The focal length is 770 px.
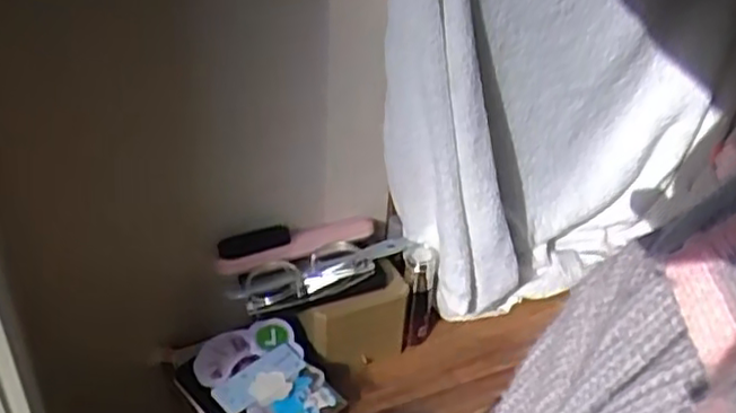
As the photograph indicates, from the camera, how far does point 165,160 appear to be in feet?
2.518

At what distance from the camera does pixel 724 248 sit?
0.805 ft

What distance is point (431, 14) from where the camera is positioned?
766 mm

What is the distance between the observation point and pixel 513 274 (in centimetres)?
91.8

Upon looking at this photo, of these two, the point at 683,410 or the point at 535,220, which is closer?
the point at 683,410

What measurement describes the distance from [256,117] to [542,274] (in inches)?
17.29

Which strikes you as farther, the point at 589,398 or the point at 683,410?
the point at 589,398

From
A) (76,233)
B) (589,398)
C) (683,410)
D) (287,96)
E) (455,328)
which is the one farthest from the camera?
(455,328)

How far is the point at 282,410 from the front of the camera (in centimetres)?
77.8

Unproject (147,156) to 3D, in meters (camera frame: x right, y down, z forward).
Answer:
(-0.210, -0.048, 0.729)

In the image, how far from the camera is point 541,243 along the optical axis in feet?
3.396

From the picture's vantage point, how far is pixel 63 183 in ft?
2.360

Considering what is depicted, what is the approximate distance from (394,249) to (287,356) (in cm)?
17.9

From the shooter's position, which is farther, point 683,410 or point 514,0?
point 514,0

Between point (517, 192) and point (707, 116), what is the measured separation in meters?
0.289

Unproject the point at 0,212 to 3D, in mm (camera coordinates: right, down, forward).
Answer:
(-352, 6, 734)

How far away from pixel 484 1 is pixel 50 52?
45.5 centimetres

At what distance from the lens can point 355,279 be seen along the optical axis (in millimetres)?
864

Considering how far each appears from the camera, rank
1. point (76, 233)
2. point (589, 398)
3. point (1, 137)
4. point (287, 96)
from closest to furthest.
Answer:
point (589, 398) → point (1, 137) → point (76, 233) → point (287, 96)

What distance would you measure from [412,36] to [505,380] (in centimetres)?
43.2

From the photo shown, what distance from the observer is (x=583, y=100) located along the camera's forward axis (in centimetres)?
96.0

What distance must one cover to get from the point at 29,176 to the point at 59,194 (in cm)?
3.8

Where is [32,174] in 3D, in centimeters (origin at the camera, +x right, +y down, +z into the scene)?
(-30.6, -2.9, 69.8)
